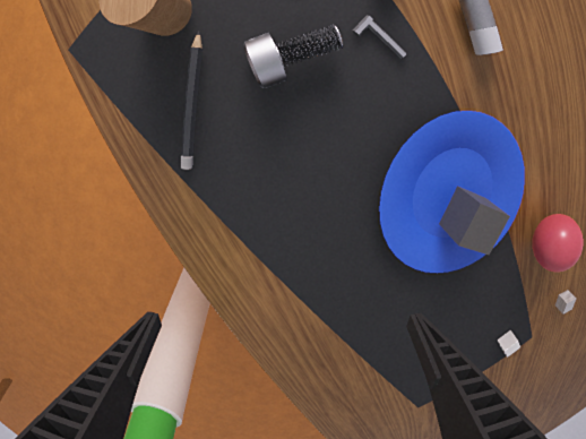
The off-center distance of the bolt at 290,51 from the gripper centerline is 3 mm right.
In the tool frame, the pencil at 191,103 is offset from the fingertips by 73 mm left, 67 mm up and 156 mm forward.
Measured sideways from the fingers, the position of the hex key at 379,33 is 73 mm right.
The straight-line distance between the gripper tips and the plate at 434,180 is 215 mm.
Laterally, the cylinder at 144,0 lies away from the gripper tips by 81 mm left.
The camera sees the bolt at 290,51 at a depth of 197 mm.
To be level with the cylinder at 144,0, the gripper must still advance 92 mm.
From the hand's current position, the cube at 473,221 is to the right.
